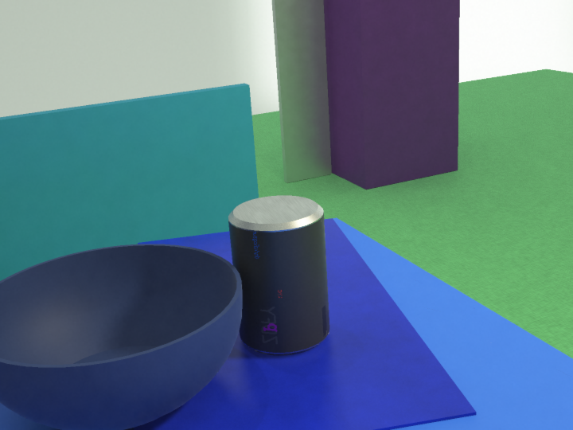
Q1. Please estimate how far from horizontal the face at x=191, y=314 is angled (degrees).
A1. Around 53°

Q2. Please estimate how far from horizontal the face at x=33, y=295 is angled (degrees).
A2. Around 79°

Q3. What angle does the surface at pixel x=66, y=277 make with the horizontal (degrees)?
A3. Around 84°

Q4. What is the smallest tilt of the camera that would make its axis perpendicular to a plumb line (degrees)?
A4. Around 20°

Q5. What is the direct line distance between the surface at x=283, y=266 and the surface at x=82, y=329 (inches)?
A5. Around 7 in

